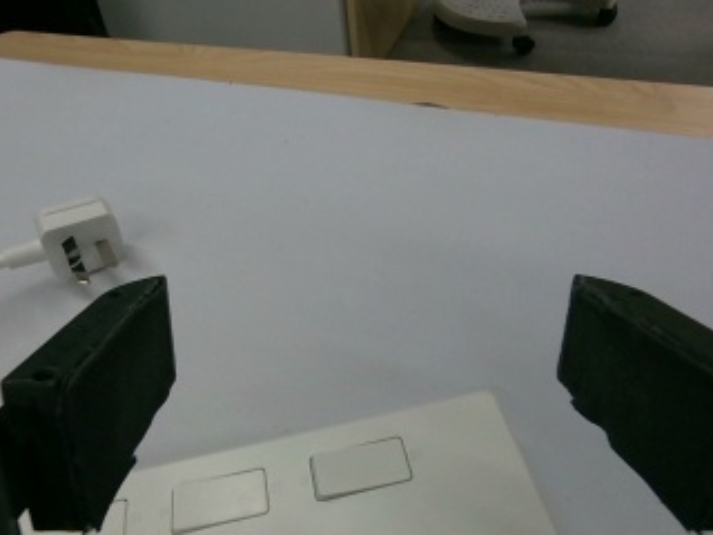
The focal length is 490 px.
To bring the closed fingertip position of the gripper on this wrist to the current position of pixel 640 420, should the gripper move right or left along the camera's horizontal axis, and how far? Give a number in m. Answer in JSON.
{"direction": "right", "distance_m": 0.046}

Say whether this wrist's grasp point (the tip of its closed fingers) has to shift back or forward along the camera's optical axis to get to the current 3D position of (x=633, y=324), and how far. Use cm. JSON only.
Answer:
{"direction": "back", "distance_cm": 2.8}

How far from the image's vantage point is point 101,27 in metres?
1.217

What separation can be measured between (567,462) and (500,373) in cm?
3.8

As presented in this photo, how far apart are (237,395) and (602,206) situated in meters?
0.198

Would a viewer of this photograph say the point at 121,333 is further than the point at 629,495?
No

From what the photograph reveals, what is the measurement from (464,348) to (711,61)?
176.5 cm

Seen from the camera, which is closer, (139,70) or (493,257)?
(493,257)

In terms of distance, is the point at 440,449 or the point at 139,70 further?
the point at 139,70

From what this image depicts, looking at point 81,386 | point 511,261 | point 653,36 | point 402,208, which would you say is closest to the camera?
point 81,386

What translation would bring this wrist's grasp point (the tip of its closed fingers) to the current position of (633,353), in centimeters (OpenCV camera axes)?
(4.6, 0.6, -2.8)

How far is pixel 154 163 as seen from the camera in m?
0.305

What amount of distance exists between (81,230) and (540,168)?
0.241m

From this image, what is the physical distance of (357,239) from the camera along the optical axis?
9.70 inches

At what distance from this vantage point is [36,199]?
29.2 centimetres

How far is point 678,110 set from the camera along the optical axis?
1.074 ft

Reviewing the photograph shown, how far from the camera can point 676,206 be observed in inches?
9.65

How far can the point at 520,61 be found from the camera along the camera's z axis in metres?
1.587

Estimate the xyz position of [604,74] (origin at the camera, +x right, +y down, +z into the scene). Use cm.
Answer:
(74.2, -57.8, 149.7)

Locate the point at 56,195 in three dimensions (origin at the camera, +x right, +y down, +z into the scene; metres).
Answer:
(-0.190, -0.046, 0.292)

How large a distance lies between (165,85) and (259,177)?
159 millimetres

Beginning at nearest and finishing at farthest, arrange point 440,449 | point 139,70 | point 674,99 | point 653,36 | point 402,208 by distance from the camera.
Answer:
point 440,449 → point 402,208 → point 674,99 → point 139,70 → point 653,36

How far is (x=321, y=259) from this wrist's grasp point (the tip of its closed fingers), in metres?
0.128

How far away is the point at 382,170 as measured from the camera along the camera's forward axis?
28.2 centimetres

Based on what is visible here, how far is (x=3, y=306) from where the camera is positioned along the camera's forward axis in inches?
9.18

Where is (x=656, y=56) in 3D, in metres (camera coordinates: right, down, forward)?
(0.914, -0.645, 1.539)

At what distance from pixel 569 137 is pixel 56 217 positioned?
27.9 cm
